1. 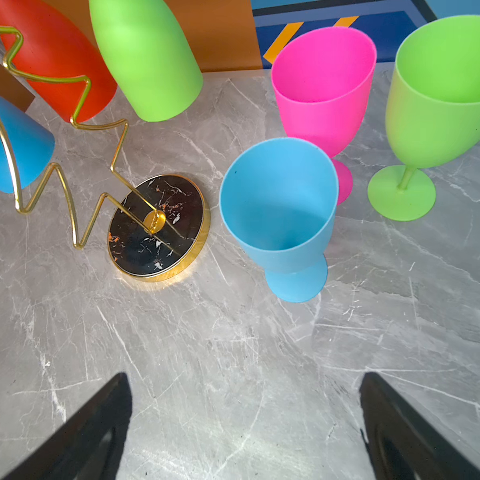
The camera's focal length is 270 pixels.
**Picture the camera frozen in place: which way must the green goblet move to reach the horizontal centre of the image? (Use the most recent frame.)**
left

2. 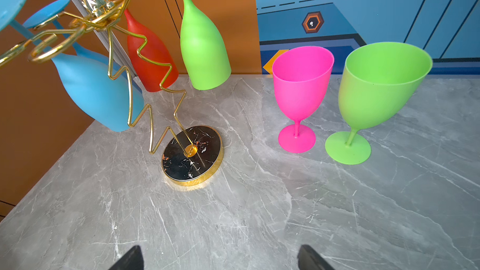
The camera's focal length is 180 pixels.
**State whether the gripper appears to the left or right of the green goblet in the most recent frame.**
left

